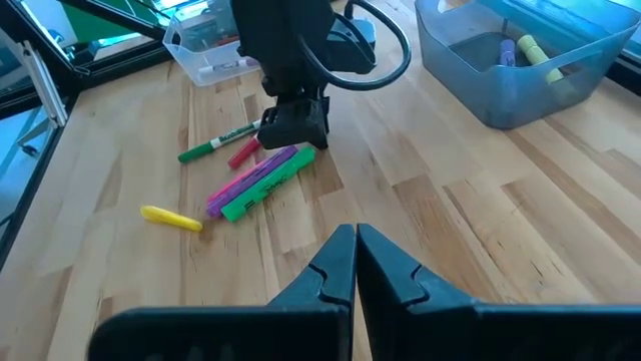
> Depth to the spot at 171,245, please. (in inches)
13.5 inches
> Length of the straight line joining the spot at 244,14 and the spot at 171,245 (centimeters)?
24.6 centimeters
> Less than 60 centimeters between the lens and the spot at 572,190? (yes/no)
yes
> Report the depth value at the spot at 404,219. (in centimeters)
30.5 centimeters
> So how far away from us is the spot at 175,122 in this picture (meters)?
0.489 meters
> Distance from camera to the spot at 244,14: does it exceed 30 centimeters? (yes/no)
no
